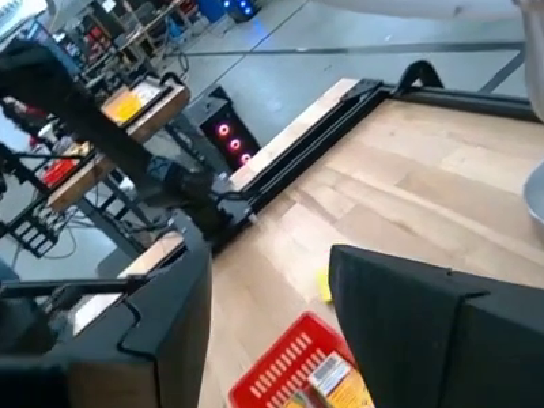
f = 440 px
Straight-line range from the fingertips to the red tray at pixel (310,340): 35.0 cm.
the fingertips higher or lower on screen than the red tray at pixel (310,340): Higher.
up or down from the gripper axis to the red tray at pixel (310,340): Down.
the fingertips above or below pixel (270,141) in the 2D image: Below.
